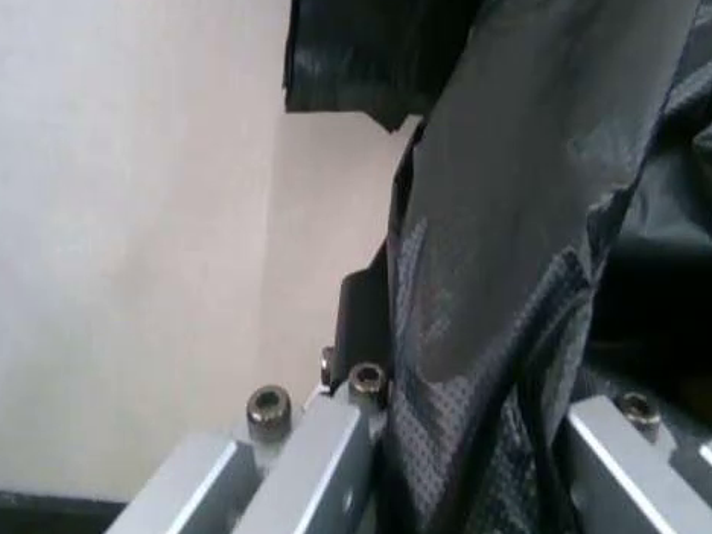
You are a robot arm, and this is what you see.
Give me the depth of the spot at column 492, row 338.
roughly 9 cm
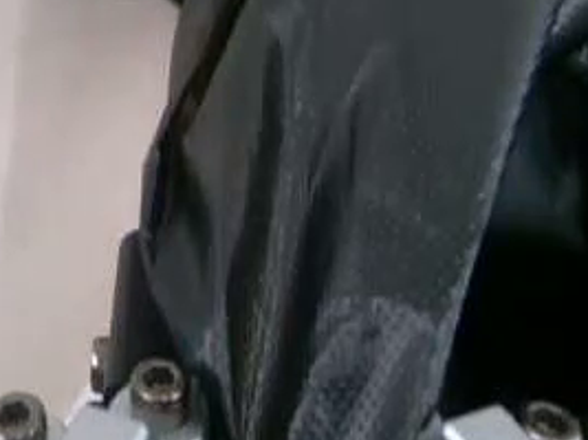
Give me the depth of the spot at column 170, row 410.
roughly 9 cm
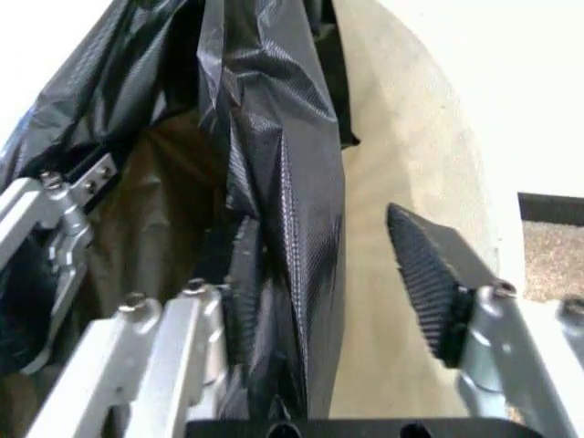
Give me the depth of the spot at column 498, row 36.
roughly 35 cm
